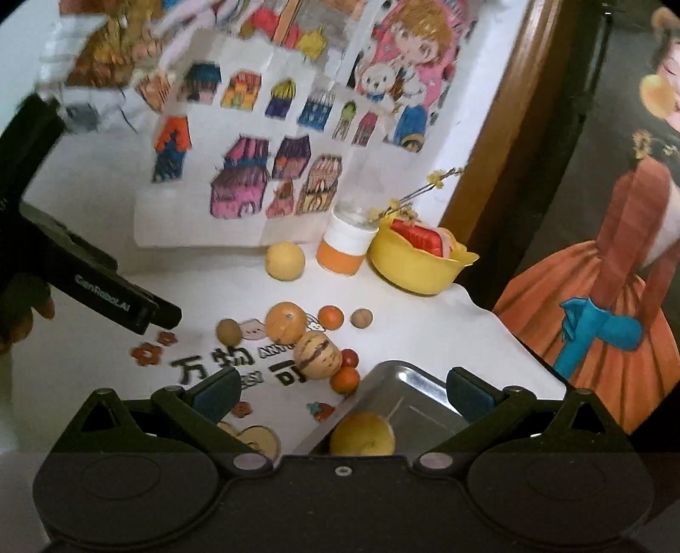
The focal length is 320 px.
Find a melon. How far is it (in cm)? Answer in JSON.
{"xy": [318, 355], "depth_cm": 30.3}
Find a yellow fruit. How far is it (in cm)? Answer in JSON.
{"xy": [361, 434], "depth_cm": 22.5}
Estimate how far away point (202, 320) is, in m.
0.34
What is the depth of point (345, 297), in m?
0.49
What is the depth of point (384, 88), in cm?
44.2
